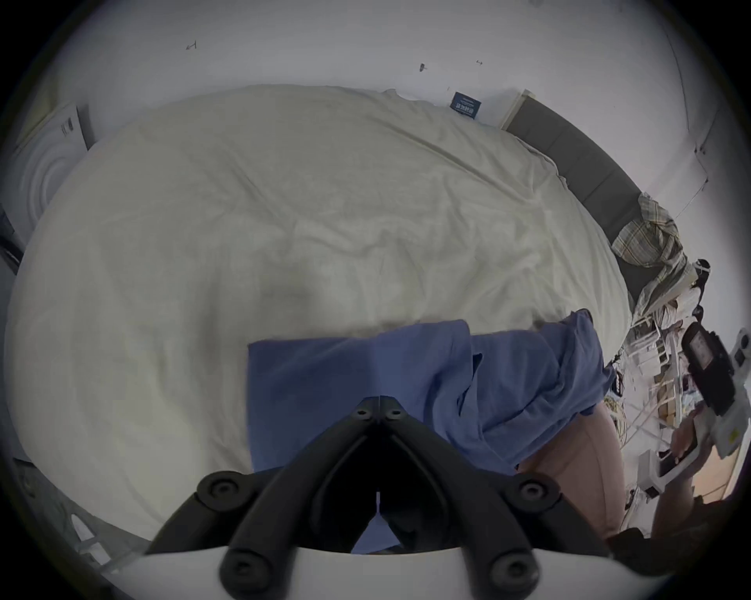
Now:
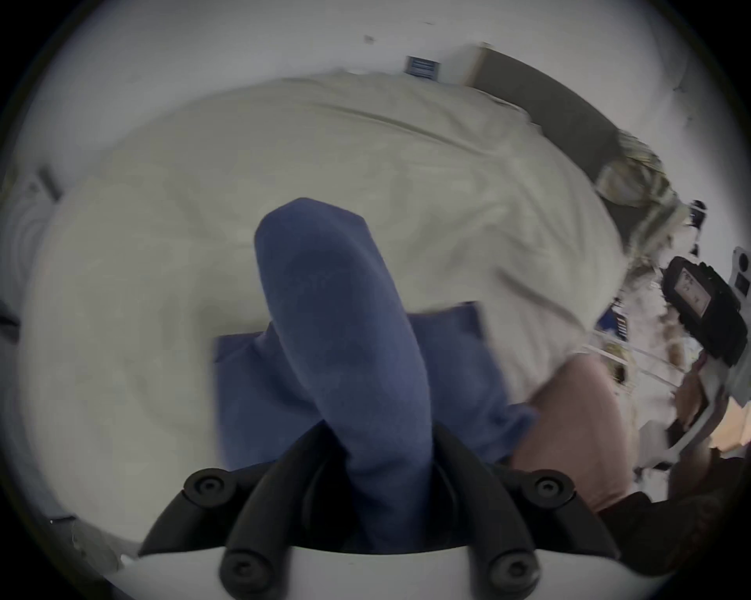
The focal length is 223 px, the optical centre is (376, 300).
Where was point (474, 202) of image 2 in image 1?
[515, 246]
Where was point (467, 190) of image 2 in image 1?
[509, 232]
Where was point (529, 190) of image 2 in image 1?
[557, 241]
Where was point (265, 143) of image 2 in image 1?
[326, 142]
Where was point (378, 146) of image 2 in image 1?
[435, 174]
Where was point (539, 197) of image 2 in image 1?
[565, 250]
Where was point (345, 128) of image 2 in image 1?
[404, 148]
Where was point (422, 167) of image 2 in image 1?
[473, 203]
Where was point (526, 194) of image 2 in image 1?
[555, 245]
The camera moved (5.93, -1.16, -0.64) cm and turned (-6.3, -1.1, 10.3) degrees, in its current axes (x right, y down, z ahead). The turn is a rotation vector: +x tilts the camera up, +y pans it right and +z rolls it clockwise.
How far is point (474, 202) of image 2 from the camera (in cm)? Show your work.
Match in image 1: (515, 246)
Lens distortion: too large to triangulate
Depth: about 30.2 cm
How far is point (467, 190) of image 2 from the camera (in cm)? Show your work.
Match in image 1: (509, 232)
Lens distortion: too large to triangulate
Depth: about 31.1 cm
